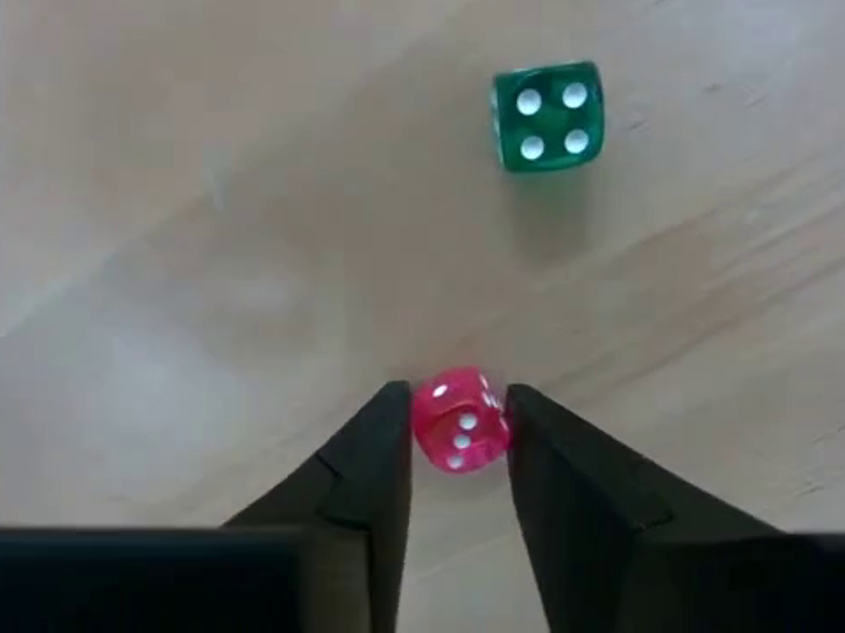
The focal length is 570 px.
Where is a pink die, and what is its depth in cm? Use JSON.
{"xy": [461, 429], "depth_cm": 10.1}
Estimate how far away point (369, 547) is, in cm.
6.4
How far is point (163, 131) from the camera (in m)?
0.092
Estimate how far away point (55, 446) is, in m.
0.121
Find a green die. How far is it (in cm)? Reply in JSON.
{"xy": [547, 97], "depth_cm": 7.5}
